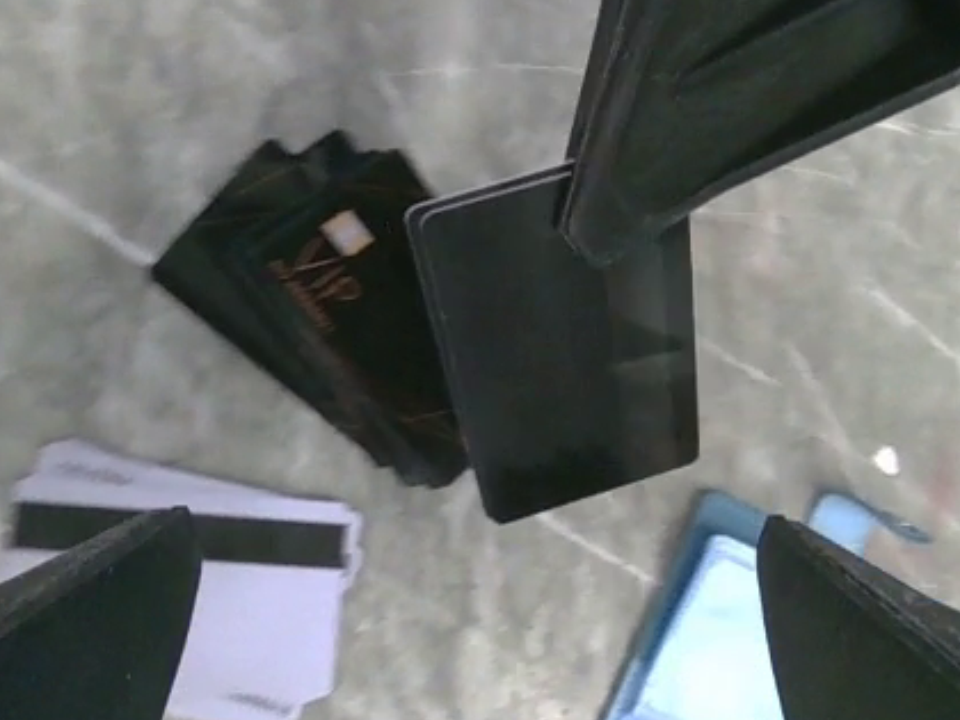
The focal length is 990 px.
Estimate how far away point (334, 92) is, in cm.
28.6
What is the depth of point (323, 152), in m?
0.283
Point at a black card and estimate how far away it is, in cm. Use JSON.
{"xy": [556, 357], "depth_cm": 21.6}
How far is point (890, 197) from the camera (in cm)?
34.4
